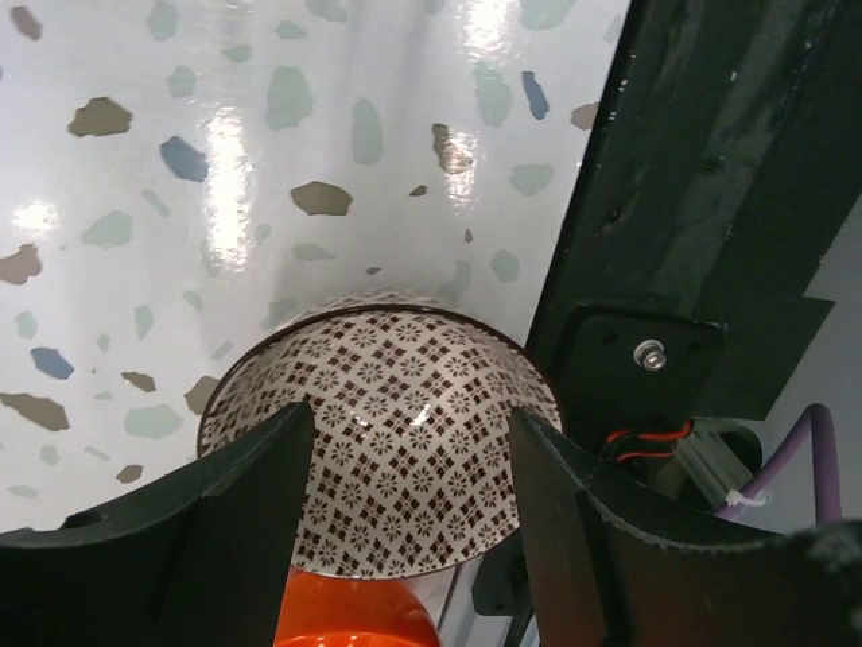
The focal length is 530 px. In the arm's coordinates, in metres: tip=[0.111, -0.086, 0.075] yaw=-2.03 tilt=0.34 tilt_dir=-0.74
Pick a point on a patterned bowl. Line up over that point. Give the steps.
Patterned bowl: at (411, 387)
Spot straight below the gripper: (401, 318)
Gap right in the image ~ 0.003 m
Gap up in the image ~ -0.034 m
Image right, in the arm's axes = (cos(yaw), sin(yaw)) = (cos(-2.03), sin(-2.03)) = (-0.443, -0.896)
Image up, in the arm's axes = (-sin(yaw), cos(yaw)) = (0.896, -0.443)
Move = gap right * image right + gap up * image up = 0.003 * (-0.443, -0.896) + (-0.034) * (0.896, -0.443) = (-0.032, 0.012) m
Target = tip + move = (0.111, -0.086) + (-0.032, 0.012) = (0.079, -0.074) m
Length of the move = sqrt((-0.032)**2 + 0.012**2) = 0.034 m
Lined up before moving (within 0.02 m)? 0.034 >= 0.02, so no
